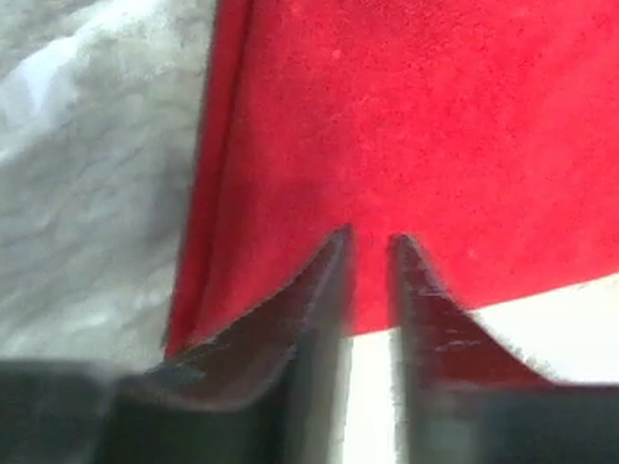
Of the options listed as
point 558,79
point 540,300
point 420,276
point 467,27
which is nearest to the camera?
point 420,276

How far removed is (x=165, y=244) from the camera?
176 mm

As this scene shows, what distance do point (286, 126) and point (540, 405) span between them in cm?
14.1

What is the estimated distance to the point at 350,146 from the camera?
18.3 cm

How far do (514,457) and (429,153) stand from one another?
17.5cm

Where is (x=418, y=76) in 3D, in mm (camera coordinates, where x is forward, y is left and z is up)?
(187, -30, 42)

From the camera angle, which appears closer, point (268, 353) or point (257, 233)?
point (268, 353)

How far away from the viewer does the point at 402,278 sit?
0.114 meters

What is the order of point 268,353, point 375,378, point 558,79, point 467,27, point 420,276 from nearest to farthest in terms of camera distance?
point 268,353 < point 420,276 < point 467,27 < point 558,79 < point 375,378

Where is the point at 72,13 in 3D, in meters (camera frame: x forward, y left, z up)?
(0.139, 0.046, 0.043)

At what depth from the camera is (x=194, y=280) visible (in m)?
0.181

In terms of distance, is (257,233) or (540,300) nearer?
(257,233)

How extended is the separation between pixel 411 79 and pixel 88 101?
0.271 ft

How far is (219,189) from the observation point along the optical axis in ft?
0.568

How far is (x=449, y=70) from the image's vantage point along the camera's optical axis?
0.633 ft

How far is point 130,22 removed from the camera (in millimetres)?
147

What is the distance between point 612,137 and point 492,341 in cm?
21.0

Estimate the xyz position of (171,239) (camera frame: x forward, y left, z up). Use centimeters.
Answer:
(17.7, 3.3, -0.1)

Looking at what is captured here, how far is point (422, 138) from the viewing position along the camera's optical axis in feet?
0.647

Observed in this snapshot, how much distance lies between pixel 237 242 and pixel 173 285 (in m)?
0.021

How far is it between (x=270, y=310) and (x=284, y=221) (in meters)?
0.079

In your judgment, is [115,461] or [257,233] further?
[257,233]

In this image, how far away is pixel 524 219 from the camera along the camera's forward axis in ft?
0.806
